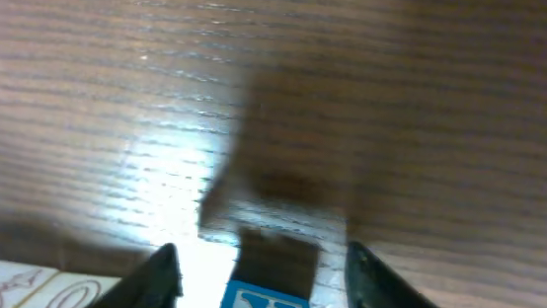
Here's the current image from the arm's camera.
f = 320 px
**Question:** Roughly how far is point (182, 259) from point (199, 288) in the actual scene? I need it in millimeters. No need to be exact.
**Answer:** 13 mm

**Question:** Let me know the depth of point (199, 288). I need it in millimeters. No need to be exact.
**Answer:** 114 mm

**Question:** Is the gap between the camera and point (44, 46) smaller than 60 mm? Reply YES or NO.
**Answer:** NO

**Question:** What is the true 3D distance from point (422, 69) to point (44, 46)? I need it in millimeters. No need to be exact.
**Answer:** 116 mm

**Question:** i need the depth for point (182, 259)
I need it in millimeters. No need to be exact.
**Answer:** 111 mm

